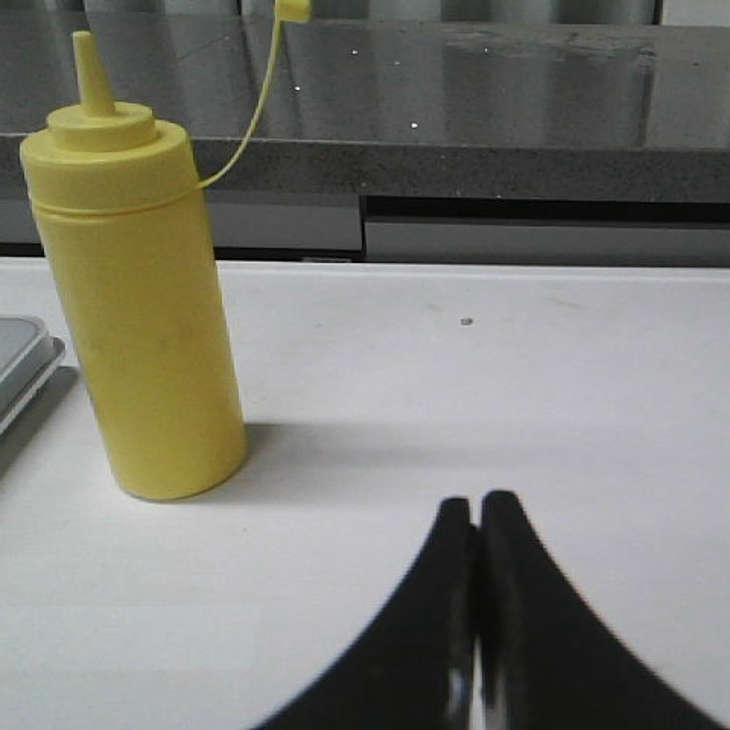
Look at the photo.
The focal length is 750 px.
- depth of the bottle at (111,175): 0.27 m
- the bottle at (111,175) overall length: 0.20 m
